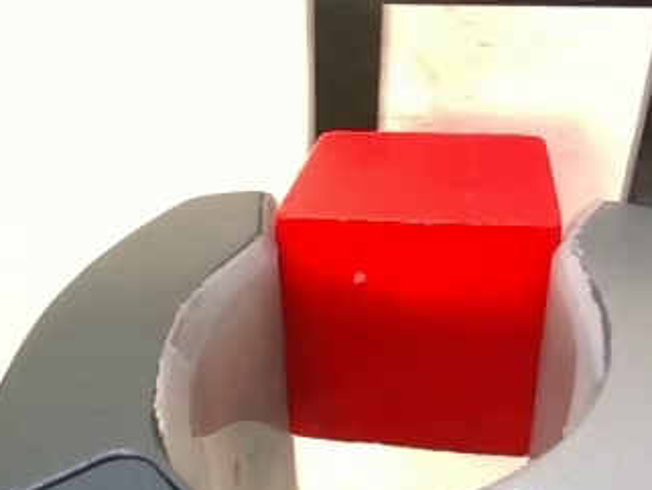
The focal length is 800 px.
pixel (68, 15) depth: 19.7 cm
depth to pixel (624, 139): 19.8 cm
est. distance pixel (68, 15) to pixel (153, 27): 2.2 cm
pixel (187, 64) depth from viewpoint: 20.0 cm
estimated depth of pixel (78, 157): 21.6 cm
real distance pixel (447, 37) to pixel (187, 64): 6.4 cm
